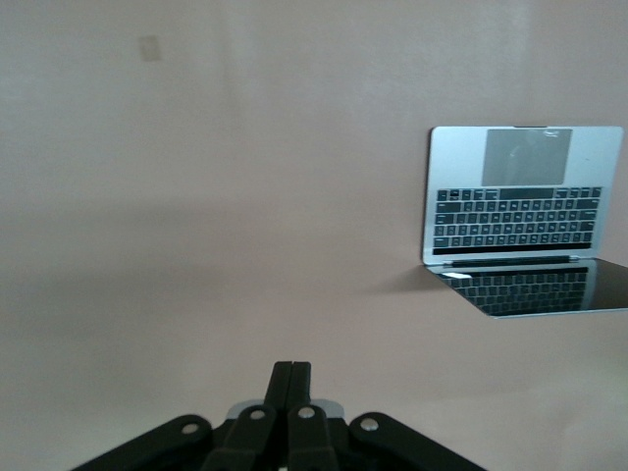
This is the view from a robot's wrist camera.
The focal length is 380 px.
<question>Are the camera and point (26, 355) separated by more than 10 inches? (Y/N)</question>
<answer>Y</answer>
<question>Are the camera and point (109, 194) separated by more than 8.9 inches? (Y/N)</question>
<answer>Y</answer>
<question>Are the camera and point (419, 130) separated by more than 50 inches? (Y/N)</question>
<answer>N</answer>
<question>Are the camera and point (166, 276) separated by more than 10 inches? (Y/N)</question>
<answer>Y</answer>
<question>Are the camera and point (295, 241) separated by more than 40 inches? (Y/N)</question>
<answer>N</answer>
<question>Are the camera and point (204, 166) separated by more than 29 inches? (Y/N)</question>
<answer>N</answer>
